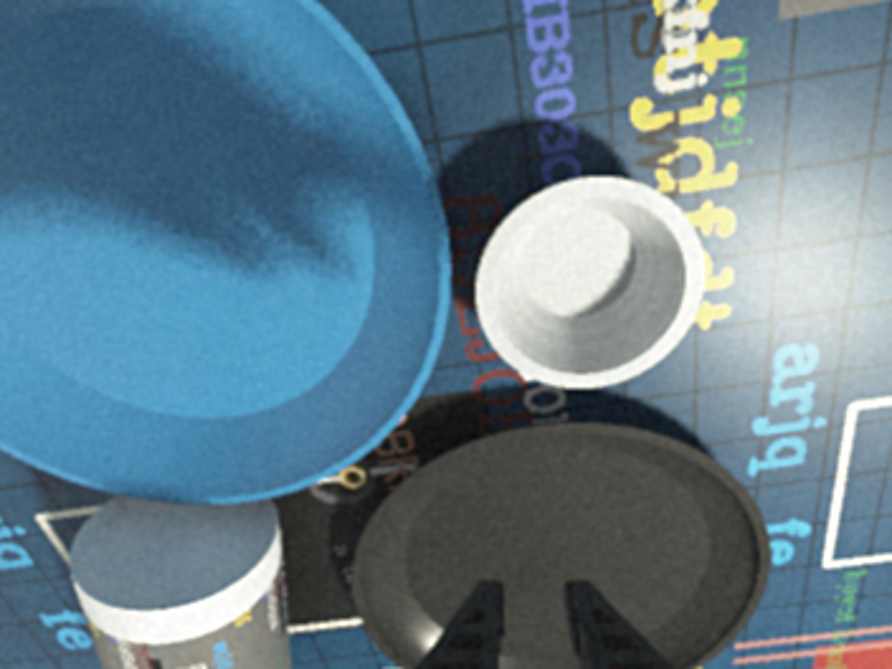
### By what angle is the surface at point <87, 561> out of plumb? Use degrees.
0 deg.

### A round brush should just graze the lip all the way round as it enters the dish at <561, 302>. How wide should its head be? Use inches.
2.2 in.

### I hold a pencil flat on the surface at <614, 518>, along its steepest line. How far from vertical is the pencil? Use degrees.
90 deg.

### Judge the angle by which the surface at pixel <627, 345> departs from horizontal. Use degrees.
65 deg.

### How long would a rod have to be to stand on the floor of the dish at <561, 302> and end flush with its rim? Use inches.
0.8 in.

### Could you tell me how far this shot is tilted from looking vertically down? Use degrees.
28 deg.

